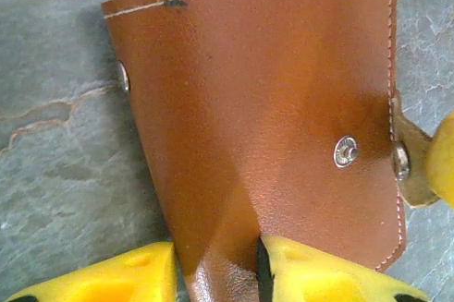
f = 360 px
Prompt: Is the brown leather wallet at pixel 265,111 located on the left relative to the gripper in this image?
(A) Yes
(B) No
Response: (B) No

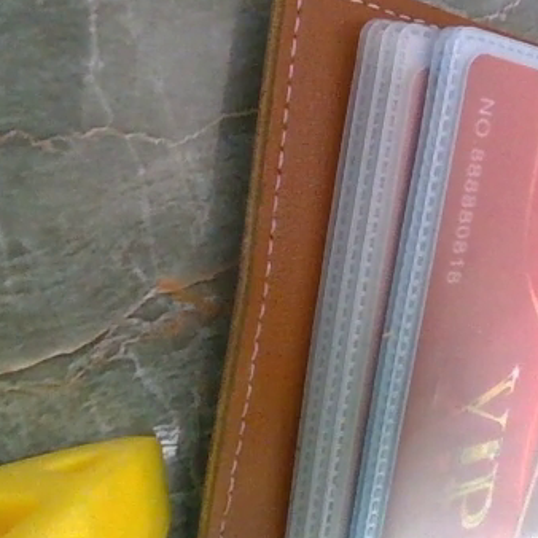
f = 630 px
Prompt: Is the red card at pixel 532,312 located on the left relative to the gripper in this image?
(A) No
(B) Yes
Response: (A) No

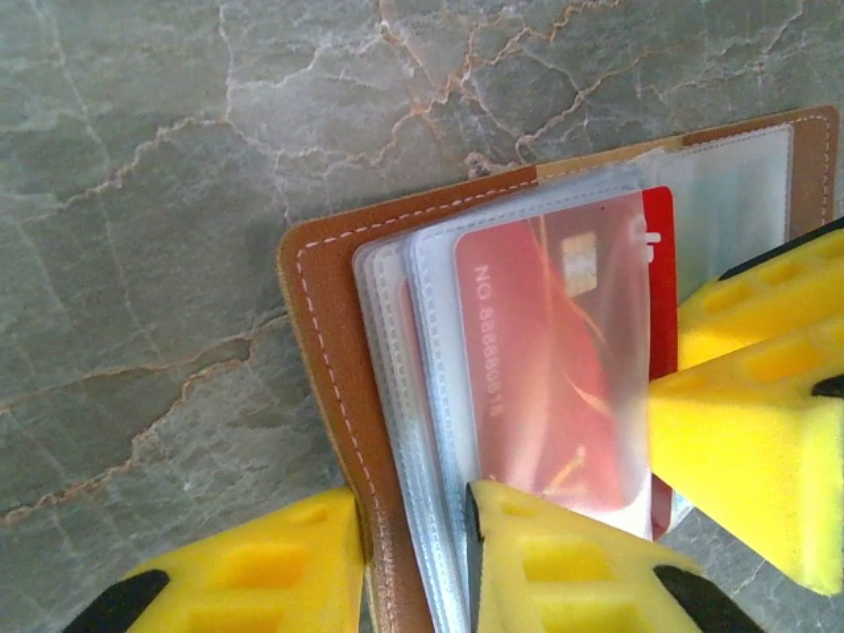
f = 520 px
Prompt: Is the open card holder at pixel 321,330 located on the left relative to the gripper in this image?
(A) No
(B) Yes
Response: (B) Yes

